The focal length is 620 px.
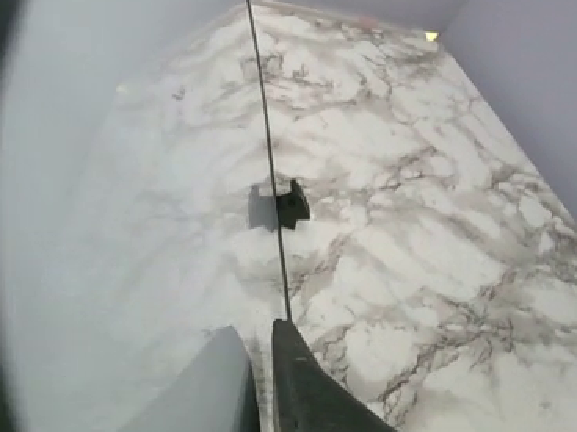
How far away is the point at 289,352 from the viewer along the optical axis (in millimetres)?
116

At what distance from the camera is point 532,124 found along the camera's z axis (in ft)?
2.502

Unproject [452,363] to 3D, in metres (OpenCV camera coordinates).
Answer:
(0.117, 0.106, 0.437)

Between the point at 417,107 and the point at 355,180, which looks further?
the point at 417,107

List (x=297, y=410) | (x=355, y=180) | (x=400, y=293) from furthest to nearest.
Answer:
(x=355, y=180) → (x=400, y=293) → (x=297, y=410)

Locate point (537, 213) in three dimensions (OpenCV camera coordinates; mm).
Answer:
(262, -2, 656)

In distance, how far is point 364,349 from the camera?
401 mm

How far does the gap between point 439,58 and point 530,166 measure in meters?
0.176

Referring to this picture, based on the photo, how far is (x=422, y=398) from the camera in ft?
1.313

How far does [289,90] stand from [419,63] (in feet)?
0.814

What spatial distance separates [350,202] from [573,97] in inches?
15.06

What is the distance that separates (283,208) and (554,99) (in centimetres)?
46.3

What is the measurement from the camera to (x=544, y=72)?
748mm

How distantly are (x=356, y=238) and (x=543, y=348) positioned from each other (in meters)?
0.189

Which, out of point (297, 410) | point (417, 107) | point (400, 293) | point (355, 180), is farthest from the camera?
point (417, 107)

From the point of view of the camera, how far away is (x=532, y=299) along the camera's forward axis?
545 mm

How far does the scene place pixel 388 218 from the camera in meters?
0.509

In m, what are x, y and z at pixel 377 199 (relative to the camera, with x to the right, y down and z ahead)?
(0.073, -0.013, 0.517)

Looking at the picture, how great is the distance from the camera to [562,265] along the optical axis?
2.012ft

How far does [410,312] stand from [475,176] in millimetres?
239

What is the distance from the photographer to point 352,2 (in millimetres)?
721

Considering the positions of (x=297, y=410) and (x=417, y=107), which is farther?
(x=417, y=107)
